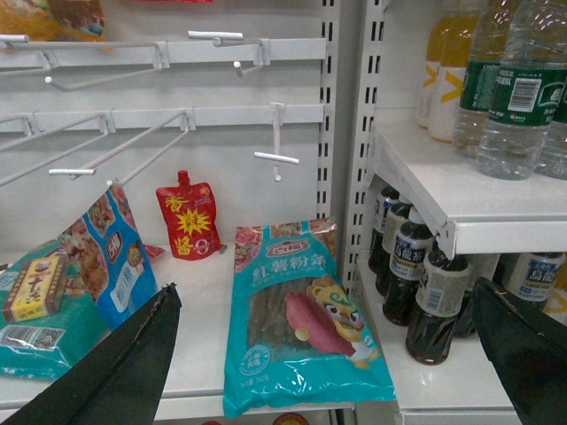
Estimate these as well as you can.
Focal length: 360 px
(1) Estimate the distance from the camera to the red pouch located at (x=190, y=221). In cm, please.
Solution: approx. 65.4 cm
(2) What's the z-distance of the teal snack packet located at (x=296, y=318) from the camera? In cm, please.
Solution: approx. 48.4 cm
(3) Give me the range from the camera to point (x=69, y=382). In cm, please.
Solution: approx. 6.5 cm
